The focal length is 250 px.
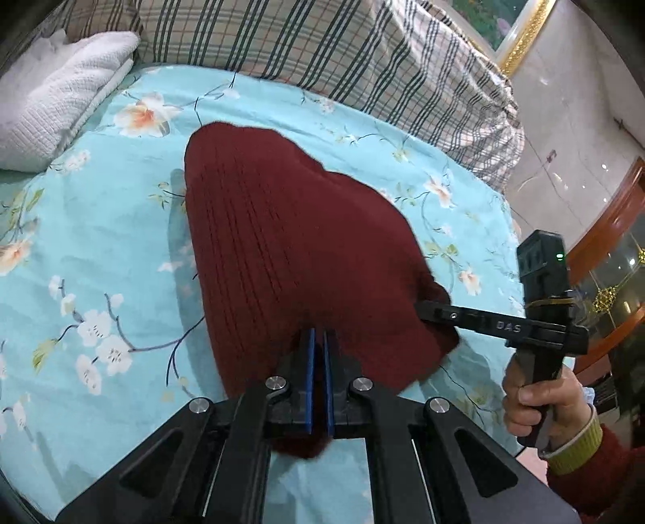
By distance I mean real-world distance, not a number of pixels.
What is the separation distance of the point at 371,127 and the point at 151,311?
1.727 ft

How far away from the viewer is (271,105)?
0.362m

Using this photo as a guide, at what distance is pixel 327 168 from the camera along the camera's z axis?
35.1 centimetres

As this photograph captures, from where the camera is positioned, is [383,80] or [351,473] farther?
[383,80]

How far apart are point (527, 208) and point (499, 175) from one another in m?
1.002

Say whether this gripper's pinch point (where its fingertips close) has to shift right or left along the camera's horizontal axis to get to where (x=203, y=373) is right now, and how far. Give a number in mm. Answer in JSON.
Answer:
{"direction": "left", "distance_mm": 71}

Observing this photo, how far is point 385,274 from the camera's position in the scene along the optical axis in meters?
0.179

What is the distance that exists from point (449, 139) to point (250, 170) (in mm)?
691

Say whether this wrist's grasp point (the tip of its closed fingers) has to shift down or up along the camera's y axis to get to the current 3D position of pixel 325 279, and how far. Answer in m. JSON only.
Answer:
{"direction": "up", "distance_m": 0.031}

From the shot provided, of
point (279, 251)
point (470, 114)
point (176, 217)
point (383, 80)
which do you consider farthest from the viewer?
point (470, 114)

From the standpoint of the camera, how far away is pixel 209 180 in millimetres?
152

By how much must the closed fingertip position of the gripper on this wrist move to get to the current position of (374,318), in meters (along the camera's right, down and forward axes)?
(0.036, -0.005, 0.022)

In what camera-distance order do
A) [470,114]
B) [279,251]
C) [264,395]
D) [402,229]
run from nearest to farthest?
[264,395] < [279,251] < [402,229] < [470,114]

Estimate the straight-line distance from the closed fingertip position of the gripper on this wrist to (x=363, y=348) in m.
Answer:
0.031

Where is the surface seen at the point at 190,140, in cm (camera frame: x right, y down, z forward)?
(-11.7, -12.2, 18.6)

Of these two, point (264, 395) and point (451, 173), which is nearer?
point (264, 395)

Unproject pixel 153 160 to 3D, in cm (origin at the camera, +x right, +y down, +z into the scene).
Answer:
(-17.7, -12.0, 20.7)

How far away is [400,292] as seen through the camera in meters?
0.187

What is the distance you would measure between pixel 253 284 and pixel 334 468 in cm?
13.5

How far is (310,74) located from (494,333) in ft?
1.700

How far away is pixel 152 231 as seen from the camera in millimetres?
171

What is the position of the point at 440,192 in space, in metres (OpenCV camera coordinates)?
(0.278, -0.181, 0.499)

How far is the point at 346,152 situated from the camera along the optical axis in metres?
0.395

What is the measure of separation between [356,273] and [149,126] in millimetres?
316

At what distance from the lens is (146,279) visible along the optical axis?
0.149 metres

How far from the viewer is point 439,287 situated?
226mm

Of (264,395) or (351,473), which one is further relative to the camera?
(351,473)
